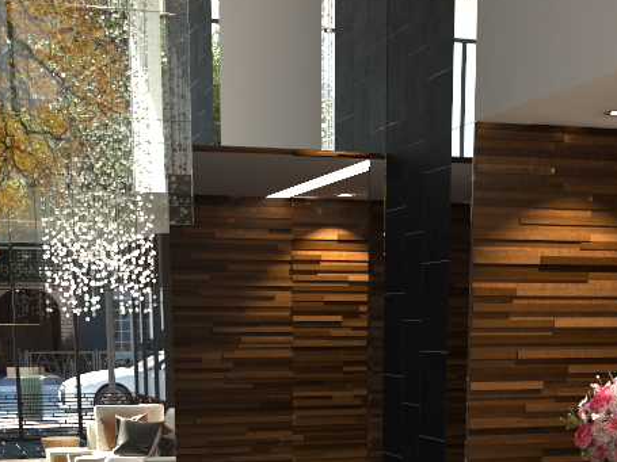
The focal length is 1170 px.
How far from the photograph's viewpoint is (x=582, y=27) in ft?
20.4

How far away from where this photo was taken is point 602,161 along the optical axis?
7548 millimetres

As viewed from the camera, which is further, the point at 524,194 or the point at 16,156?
the point at 524,194

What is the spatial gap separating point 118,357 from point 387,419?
1.95m

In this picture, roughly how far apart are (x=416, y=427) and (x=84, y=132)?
281 cm

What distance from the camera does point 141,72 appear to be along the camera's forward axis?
716 centimetres

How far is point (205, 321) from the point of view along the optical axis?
11.1 meters

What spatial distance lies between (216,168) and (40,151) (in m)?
2.57

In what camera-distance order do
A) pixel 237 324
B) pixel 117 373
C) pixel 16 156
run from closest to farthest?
1. pixel 16 156
2. pixel 117 373
3. pixel 237 324

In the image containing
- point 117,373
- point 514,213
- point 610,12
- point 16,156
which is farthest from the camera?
point 117,373

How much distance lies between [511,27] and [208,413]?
5.32 m

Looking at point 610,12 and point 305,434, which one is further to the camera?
point 305,434

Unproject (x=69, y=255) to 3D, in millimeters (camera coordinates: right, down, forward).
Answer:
(-1540, 161, 7857)

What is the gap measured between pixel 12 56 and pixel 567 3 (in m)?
2.94

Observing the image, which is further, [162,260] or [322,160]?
[322,160]

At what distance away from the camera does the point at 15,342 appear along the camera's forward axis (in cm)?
770

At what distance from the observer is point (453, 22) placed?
7647 mm

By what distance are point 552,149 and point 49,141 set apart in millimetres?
2936

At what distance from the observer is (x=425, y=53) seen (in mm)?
8031

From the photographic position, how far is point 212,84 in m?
8.24

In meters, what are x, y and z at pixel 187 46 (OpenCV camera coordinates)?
(-0.68, -0.99, 7.25)

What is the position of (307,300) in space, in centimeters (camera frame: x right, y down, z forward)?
(-1, 64, 1142)

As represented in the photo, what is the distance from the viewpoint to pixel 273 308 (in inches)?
445
